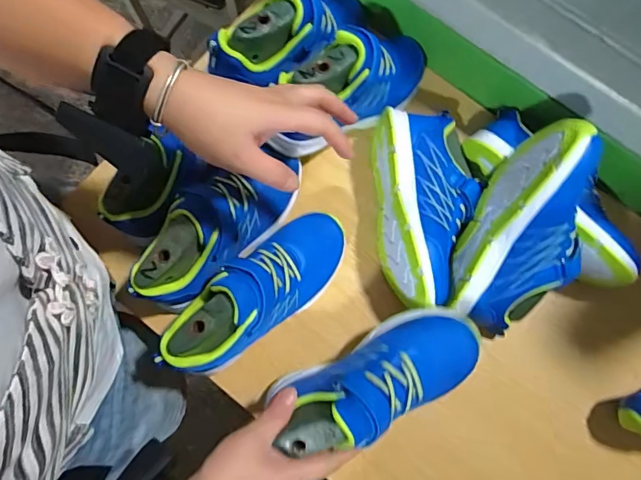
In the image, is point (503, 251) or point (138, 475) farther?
point (503, 251)

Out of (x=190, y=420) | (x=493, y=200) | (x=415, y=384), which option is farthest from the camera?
(x=190, y=420)

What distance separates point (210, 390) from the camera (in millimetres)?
1152

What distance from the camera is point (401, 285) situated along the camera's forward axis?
49.0cm

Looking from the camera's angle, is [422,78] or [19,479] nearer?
[19,479]

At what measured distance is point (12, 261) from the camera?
0.753ft

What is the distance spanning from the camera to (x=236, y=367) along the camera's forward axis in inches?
19.91

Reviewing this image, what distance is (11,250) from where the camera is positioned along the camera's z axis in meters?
0.23

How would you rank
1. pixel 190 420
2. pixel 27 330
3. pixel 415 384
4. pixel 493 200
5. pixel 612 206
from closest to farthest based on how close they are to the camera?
pixel 27 330, pixel 415 384, pixel 493 200, pixel 612 206, pixel 190 420

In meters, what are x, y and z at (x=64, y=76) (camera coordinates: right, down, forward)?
(-0.176, -0.113, 0.304)

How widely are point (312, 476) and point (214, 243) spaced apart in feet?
0.78

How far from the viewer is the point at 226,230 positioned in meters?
0.46

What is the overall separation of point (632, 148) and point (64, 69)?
0.54 metres

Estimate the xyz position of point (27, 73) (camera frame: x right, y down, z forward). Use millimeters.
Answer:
(-201, -115, 303)

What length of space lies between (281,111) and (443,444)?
40.0cm

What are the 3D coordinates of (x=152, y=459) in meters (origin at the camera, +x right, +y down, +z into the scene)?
(-0.147, 0.193, 0.387)

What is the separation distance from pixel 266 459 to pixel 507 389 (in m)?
0.29

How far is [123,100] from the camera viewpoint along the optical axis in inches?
12.31

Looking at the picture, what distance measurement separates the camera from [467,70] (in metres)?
0.55

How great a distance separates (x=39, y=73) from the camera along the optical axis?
0.995ft

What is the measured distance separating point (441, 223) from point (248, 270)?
0.673 ft

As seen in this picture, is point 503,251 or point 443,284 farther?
point 443,284

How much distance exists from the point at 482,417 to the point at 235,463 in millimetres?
288
